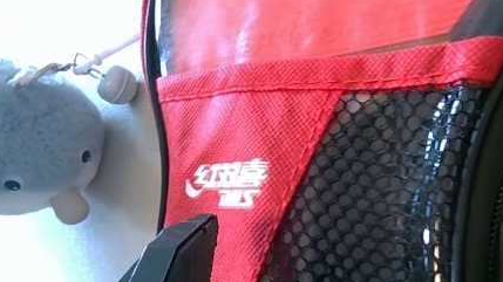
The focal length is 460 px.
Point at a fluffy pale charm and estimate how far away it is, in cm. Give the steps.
Position in the image: (14, 138)
Opposite edges: (24, 86), (24, 213)
Span in pixels = 213 − 86 = 127 px
Physical span ≈ 5.7 cm
Distance from the camera = focal length × physical span ÷ span in pixels = 460 × 5.7 ÷ 127 = 20.6 cm
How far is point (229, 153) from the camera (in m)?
0.151
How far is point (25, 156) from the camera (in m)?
0.194
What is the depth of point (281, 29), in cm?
15.9
